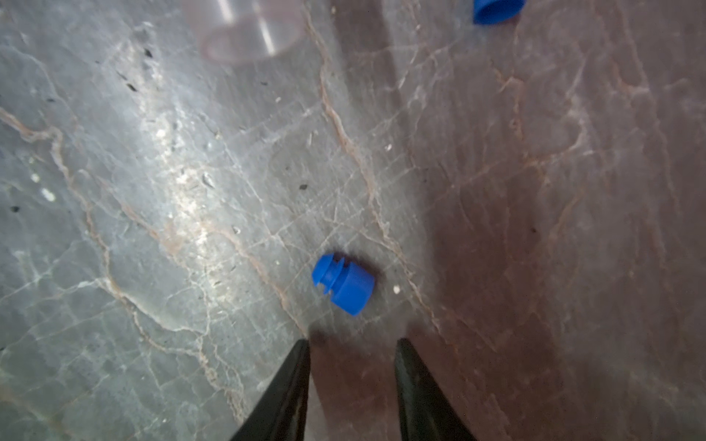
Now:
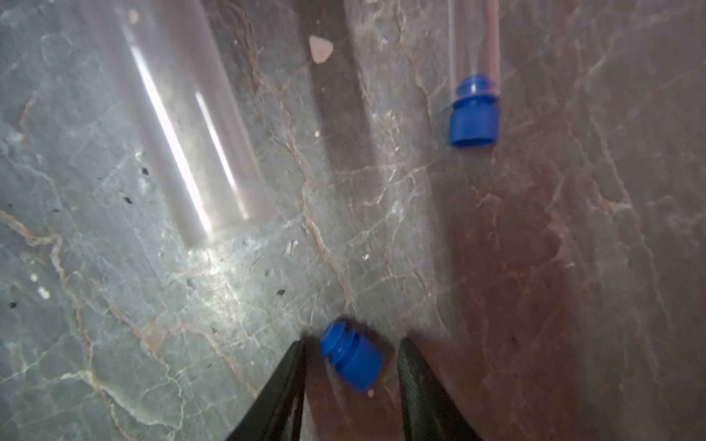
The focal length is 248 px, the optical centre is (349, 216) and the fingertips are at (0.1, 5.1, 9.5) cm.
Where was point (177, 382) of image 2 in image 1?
[201, 285]
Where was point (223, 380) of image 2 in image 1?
[249, 282]
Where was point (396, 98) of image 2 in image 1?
out of view
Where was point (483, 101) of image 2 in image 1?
out of view
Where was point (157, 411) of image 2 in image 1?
[182, 316]
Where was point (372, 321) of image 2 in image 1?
[396, 216]
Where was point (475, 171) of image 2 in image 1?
[497, 52]
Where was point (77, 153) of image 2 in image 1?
[68, 32]
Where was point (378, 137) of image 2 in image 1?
[398, 14]
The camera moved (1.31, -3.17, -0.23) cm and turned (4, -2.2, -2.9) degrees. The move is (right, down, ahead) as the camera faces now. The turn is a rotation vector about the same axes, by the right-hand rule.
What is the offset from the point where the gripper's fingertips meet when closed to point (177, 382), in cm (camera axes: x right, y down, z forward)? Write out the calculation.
Match in image 1: (201, 285)
Lens distortion: small
Without the rotation = (201, 285) rotated by (-4, 2.2, 2.9) degrees = (207, 295)
Shift in y = 295 - 382 = -87 px
Pixels from centre = 295 - 216 = 79 px
Depth = (focal length × move down - pixels from centre × move ahead) / shift = (248 × (-3.17) - 79 × (-0.23)) / (-87) = (-786.16 - (-18.17)) / (-87) = -767.99 / (-87) = 8.8 cm
Right of the camera ≈ -6.1 cm
Down from the camera ≈ 5.5 cm
From the fingertips = (right, down, depth) - fingertips = (-6.1, 5.5, 8.8) - (0.1, 5.1, 9.5) = (-6.2, 0.4, -0.7) cm
Would the fingertips close on that exact spot? no
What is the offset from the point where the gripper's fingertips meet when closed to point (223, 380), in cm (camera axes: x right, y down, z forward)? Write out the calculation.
Match in image 1: (249, 282)
Lens distortion: small
Without the rotation = (249, 282) rotated by (-4, 2.2, 2.9) degrees = (254, 295)
Shift in y = 295 - 380 = -85 px
Pixels from centre = 295 - 216 = 79 px
Depth = (focal length × move down - pixels from centre × move ahead) / shift = (248 × (-3.17) - 79 × (-0.23)) / (-85) = (-786.16 - (-18.17)) / (-85) = -767.99 / (-85) = 9.0 cm
Right of the camera ≈ -4.6 cm
Down from the camera ≈ 5.6 cm
From the fingertips = (right, down, depth) - fingertips = (-4.6, 5.6, 9.0) - (0.1, 5.1, 9.5) = (-4.7, 0.5, -0.5) cm
Would the fingertips close on that exact spot? maybe
